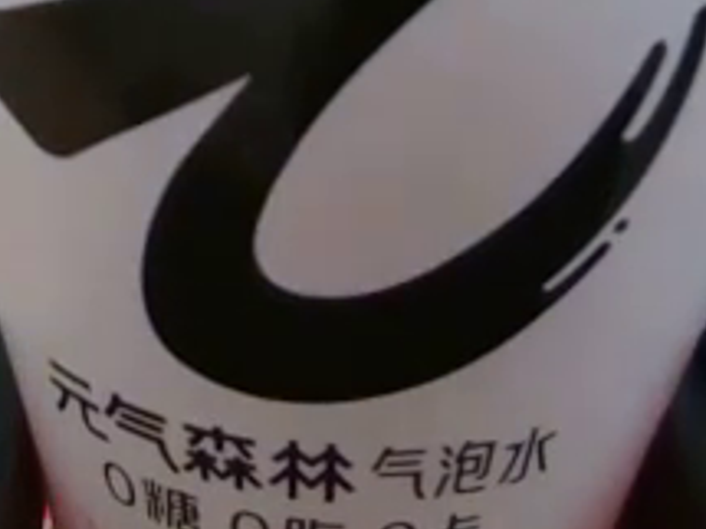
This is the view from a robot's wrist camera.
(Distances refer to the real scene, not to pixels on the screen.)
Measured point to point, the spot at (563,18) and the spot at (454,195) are 1 cm apart.
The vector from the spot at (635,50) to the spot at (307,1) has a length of 2 cm.
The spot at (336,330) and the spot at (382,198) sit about 1 cm from each other.
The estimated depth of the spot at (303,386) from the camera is 7 cm.
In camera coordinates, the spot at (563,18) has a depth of 6 cm.
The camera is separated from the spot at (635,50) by 6 cm.
